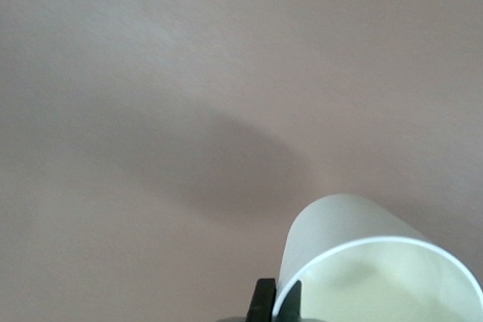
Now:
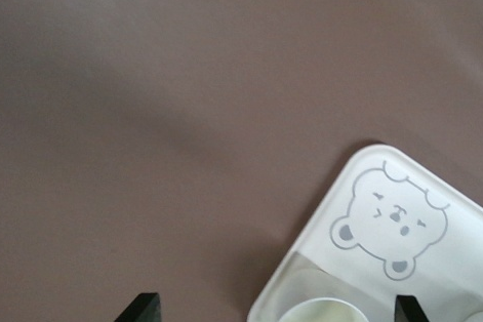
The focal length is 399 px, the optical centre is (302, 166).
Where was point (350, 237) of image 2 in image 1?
out of view
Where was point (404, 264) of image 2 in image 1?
out of view
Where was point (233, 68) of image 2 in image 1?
[442, 217]
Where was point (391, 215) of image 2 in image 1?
out of view
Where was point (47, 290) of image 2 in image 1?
out of view
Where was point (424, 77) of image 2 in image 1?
out of view
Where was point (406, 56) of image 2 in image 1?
out of view
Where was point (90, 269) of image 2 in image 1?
out of view
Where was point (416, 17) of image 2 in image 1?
out of view
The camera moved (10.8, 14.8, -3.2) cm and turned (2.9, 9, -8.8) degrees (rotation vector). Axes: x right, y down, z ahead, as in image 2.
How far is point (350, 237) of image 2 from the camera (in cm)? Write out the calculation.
Match in image 1: out of view, so can't triangulate
Depth by eye ~ 36.6 cm
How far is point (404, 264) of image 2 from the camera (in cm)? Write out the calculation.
Match in image 1: out of view, so can't triangulate
Depth by eye ~ 37.6 cm
